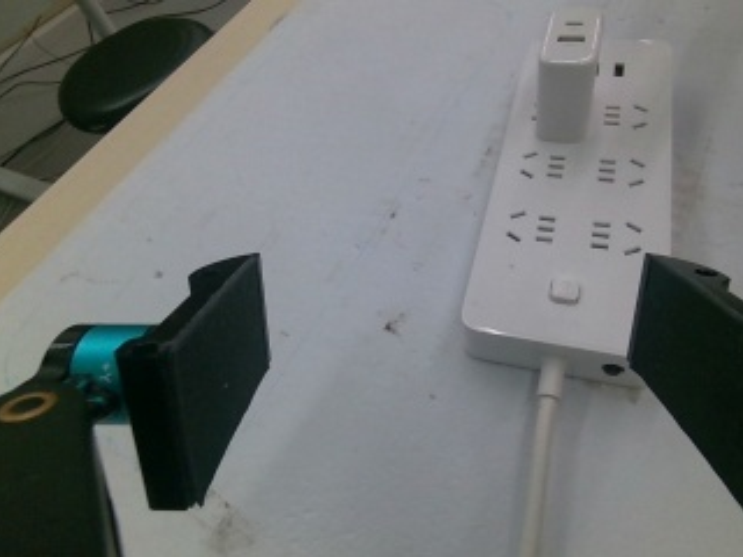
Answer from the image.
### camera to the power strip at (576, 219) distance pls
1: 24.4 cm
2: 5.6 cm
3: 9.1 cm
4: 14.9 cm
1

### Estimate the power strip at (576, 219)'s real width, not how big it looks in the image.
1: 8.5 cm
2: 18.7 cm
1

